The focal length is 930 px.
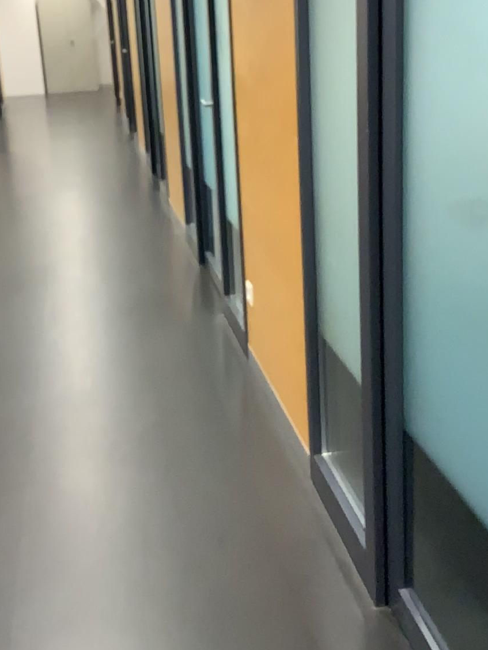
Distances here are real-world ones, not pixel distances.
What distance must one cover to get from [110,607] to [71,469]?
76 cm

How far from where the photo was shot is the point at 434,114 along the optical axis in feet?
5.67

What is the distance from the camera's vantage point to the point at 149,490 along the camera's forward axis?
9.49 feet

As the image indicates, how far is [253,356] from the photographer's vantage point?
353 cm

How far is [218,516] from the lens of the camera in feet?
8.98

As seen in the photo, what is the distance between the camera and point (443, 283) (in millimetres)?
1790

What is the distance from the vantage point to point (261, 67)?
2.74 metres

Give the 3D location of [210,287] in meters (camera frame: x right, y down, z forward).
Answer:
(-0.17, -0.18, 4.57)

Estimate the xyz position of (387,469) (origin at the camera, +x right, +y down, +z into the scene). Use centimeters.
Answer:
(35, 35, 232)

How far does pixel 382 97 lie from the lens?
6.28 ft

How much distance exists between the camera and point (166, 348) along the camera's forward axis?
13.2ft

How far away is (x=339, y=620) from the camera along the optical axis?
2.28 m

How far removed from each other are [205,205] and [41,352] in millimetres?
1074

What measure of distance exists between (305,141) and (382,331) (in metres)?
0.83

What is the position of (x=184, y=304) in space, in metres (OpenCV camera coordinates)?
(-0.30, -0.10, 4.56)
